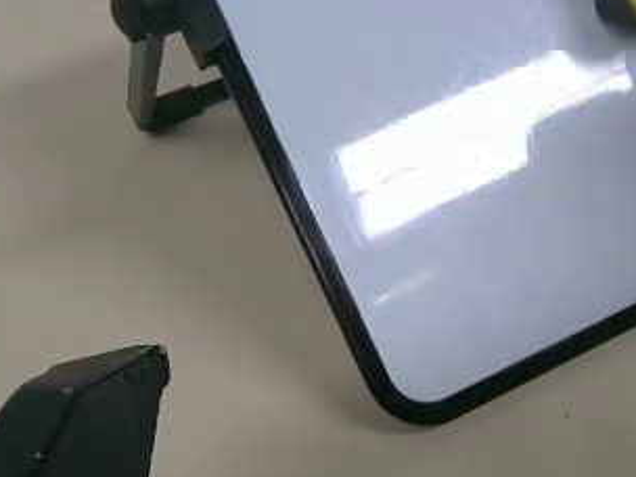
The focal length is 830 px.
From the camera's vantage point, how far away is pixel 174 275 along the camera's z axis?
0.237 metres

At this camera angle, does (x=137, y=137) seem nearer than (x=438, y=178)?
No

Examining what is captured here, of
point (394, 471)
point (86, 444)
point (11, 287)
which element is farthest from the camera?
point (11, 287)

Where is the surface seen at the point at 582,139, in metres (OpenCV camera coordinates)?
(0.064, -0.024, 0.198)

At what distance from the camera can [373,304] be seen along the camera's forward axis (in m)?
0.184

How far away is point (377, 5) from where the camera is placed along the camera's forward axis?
0.655 feet

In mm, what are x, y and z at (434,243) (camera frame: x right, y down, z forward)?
(27, 1, 188)

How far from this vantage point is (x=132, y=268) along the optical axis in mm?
242

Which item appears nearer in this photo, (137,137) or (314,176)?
(314,176)

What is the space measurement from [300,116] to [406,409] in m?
0.071

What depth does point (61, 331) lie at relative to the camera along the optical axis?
22.8cm

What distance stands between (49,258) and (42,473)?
0.195 m

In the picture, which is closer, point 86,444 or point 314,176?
point 86,444

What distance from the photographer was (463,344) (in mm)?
184

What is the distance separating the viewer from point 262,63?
7.62 inches

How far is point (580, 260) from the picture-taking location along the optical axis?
0.191 metres

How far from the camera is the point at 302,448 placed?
0.603 feet

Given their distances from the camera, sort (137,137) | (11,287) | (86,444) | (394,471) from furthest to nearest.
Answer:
(137,137), (11,287), (394,471), (86,444)

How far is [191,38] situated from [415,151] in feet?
0.187

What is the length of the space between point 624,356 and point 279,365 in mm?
83

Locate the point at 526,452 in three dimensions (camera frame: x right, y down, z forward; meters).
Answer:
(0.045, 0.046, 0.172)
